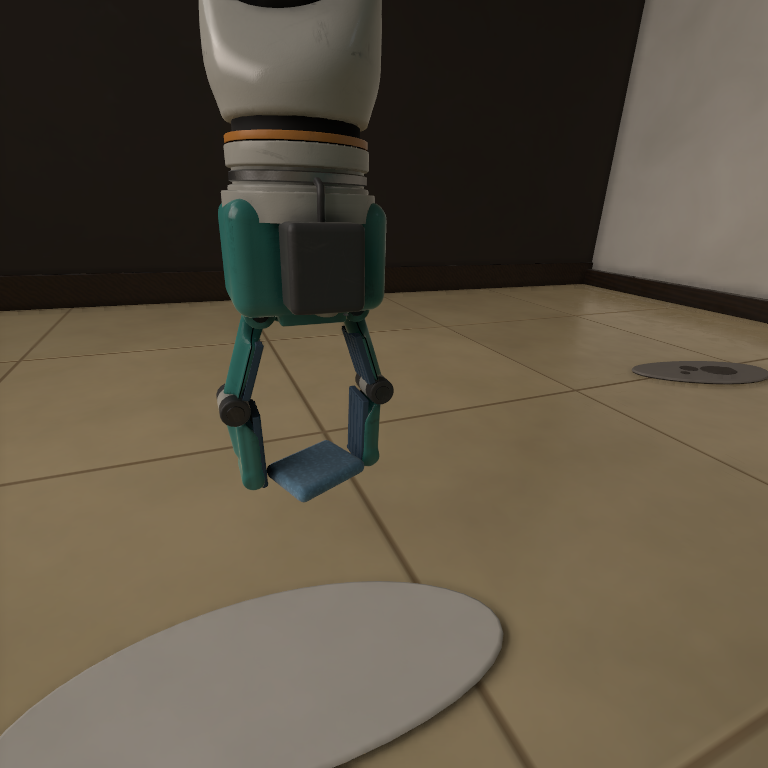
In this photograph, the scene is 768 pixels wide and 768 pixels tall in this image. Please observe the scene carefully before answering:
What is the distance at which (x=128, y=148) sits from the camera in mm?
1258

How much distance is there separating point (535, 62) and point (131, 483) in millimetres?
1920

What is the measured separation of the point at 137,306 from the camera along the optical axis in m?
1.38

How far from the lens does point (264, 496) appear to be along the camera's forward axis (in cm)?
51.5

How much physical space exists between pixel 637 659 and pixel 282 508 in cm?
35.4

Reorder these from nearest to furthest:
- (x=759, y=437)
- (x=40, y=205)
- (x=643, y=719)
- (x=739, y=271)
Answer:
(x=643, y=719) < (x=759, y=437) < (x=40, y=205) < (x=739, y=271)

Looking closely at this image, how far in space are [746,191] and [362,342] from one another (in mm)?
1865

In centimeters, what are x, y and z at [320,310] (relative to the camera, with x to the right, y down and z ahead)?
(-2.6, -3.0, 18.2)

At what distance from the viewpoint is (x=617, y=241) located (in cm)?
195.2

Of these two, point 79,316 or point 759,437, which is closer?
point 759,437

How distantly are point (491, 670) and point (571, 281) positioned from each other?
2.04 m

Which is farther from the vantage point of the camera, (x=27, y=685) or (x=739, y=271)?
(x=739, y=271)

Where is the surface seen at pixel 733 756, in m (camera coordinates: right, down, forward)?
(0.224, 0.238, 0.282)

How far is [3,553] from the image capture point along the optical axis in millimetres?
421

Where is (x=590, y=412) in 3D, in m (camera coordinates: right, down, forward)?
(0.356, 0.049, 0.759)

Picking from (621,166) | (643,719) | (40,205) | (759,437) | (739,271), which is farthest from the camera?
(621,166)

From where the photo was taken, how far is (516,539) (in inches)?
18.16

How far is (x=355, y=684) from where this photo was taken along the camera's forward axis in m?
0.31

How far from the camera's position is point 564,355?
1.05 m

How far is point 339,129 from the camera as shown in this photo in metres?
0.18

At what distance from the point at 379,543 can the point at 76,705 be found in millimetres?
259

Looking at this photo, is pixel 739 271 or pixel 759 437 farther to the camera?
pixel 739 271

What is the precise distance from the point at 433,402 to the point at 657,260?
154.3cm
